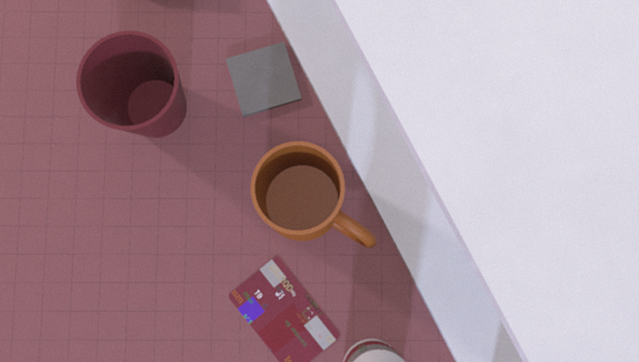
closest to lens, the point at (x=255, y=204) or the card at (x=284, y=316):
point at (x=255, y=204)
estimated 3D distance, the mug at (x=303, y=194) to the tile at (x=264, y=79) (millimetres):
106
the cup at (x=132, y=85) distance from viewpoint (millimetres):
585
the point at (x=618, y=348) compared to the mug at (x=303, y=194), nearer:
point at (x=618, y=348)
